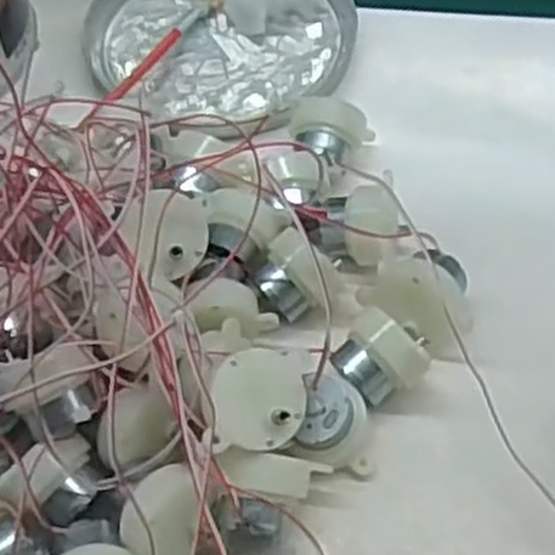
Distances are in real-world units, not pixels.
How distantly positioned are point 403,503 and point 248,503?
5.8 cm

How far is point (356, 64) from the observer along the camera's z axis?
43.8cm

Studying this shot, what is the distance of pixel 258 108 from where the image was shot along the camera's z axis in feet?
1.407

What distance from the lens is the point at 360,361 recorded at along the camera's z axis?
0.323 m

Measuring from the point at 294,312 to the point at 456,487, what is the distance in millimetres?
86

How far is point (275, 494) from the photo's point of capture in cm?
30.4

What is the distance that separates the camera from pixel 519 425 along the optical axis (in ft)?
1.105

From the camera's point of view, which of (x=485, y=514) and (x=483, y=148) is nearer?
(x=485, y=514)

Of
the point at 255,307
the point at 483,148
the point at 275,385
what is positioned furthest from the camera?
the point at 483,148

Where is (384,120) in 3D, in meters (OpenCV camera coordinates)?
(0.049, -0.071, 0.420)

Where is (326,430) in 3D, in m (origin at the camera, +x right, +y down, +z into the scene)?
(0.016, 0.051, 0.308)

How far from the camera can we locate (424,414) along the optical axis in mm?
336

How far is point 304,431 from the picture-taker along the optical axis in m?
0.310

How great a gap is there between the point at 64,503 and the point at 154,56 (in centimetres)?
22.8

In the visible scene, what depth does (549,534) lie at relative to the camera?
0.311 m

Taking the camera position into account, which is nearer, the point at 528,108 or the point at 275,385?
the point at 275,385

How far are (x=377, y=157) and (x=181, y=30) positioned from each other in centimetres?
12.4

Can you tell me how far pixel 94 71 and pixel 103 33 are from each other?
0.026 metres

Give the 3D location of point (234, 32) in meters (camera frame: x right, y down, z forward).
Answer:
(-0.021, -0.122, 0.457)

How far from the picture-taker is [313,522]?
316 mm

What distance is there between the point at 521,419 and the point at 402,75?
17.8 centimetres

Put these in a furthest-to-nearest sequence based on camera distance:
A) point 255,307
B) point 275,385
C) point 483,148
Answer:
point 483,148 → point 255,307 → point 275,385

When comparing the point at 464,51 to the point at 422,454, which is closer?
the point at 422,454
